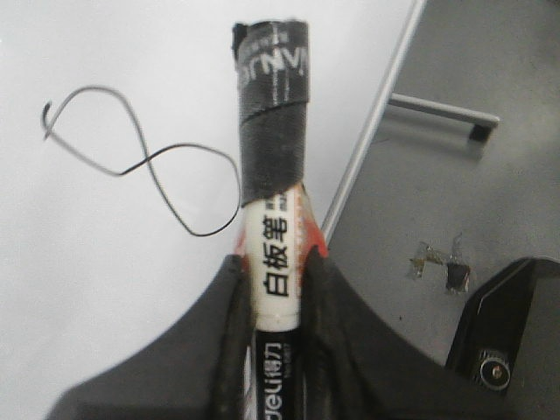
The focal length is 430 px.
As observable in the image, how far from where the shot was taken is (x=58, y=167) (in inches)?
11.21

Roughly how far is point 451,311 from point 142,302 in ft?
2.959

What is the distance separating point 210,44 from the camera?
1.141 ft

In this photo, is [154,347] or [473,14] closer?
[154,347]

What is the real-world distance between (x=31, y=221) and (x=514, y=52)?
145.3 cm

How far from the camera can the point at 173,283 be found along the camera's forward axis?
13.31 inches

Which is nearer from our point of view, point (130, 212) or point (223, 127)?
point (130, 212)

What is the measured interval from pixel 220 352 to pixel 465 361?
959 millimetres

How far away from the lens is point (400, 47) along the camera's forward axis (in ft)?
1.661

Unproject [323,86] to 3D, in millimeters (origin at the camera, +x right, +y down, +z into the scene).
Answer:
(42, -103, 424)

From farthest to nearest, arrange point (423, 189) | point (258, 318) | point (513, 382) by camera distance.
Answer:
point (423, 189)
point (513, 382)
point (258, 318)

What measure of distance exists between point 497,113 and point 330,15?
40.48 inches

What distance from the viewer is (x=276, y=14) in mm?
384

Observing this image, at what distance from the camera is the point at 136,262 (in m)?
0.319

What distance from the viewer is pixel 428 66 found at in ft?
4.596

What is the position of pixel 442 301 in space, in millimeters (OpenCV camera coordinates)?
(393, 270, 1052)

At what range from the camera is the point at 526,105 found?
1.254 metres

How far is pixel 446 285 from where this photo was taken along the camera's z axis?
1069 millimetres

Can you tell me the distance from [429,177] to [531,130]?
1.013ft

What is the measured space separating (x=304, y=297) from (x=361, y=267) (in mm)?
1065

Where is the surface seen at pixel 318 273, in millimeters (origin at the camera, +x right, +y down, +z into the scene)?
(10, 21, 107)

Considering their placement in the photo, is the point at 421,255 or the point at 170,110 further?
the point at 421,255

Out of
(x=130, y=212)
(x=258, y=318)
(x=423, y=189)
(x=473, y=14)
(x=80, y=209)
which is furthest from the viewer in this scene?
(x=473, y=14)
